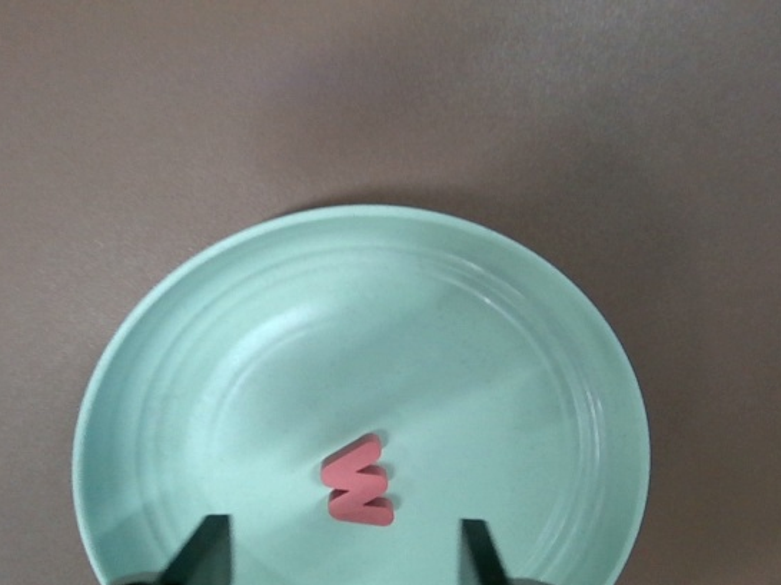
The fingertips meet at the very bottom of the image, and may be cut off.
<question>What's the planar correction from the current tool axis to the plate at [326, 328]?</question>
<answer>left by 0.4 inches, up by 2.6 inches</answer>
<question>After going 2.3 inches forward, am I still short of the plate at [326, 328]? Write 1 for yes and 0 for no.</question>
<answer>0</answer>
